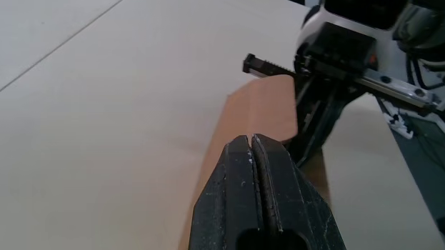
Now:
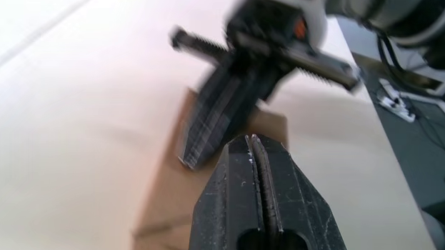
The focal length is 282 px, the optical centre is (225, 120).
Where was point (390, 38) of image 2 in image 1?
[419, 59]
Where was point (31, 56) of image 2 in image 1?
[79, 62]
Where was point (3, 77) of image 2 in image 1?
[56, 81]
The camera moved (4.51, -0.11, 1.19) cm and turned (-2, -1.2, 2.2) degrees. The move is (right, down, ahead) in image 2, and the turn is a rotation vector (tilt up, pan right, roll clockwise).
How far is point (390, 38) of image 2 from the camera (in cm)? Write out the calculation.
In image 1: (419, 59)
Lens distortion: small
Without the rotation = (419, 59) rotated by (2, 1.2, -2.2) degrees = (427, 40)
Parallax in x = 427 − 390 = 37 px
Pixels from centre = 427 − 225 = 202 px
Depth = (focal length × move right − pixels from centre × move ahead) / parallax = (282 × 4.51 − 202 × 1.19) / 37 = (1271.82 − 240.38) / 37 = 1031.44 / 37 = 27.9 cm
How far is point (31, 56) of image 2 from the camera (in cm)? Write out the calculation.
In image 1: (79, 62)
Lens distortion: small
Without the rotation = (79, 62) rotated by (2, 1.2, -2.2) degrees = (83, 58)
Parallax in x = 83 − 31 = 52 px
Pixels from centre = 83 − 225 = -142 px
Depth = (focal length × move right − pixels from centre × move ahead) / parallax = (282 × 4.51 − (-142) × 1.19) / 52 = (1271.82 − (-168.98)) / 52 = 1440.8 / 52 = 27.7 cm
